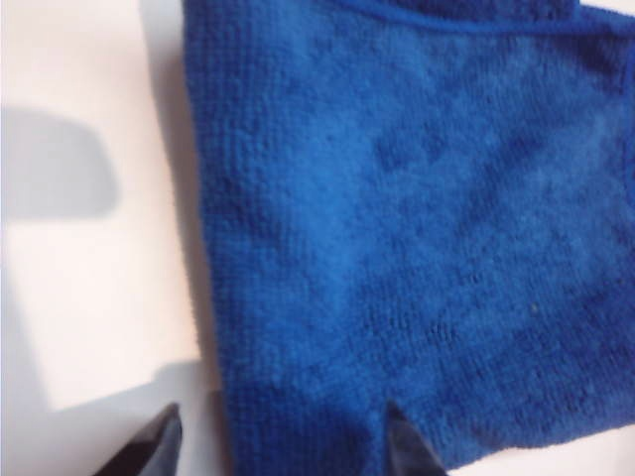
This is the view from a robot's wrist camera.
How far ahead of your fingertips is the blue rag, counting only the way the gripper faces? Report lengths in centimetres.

6.3

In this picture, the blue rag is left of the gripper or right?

right

